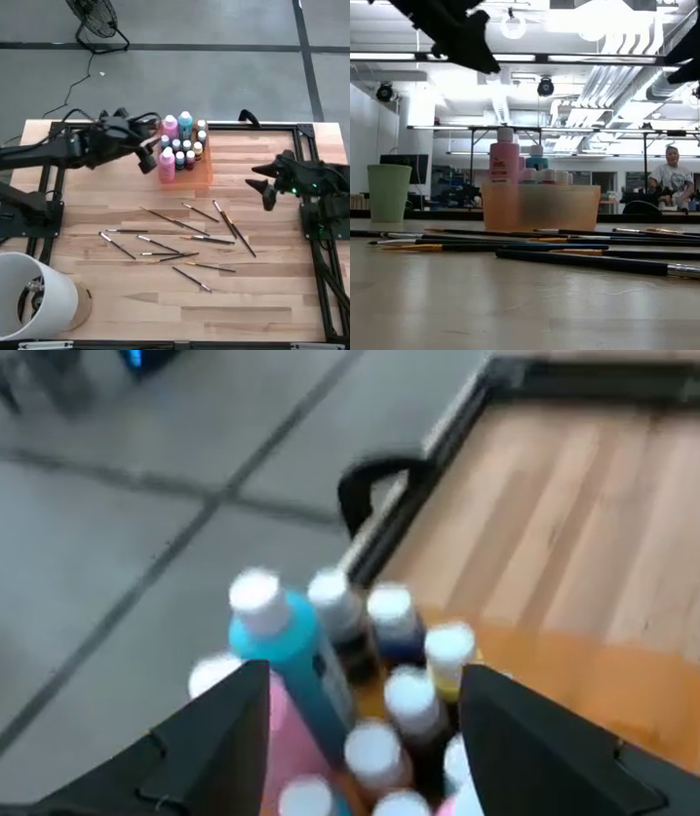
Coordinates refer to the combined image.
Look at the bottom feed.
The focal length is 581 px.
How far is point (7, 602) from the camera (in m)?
2.140
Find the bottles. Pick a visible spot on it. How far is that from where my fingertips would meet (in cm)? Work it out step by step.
Where the fingertips would meet: at (369, 700), depth ≈ 11.0 cm
Bottles: at (356, 756), depth ≈ 28.4 cm
Forward = object depth - fingertip depth = 28.4 - 11.0 = 17.4 cm
Right of the fingertips ≈ 1.0 cm
Down from the fingertips ≈ 5.8 cm
Straight-line distance = √(forward² + right² + down²) = √(17.4² + 1.0² + 5.8²) = 18.4 cm
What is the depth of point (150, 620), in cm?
182.5
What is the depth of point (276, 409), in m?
2.458
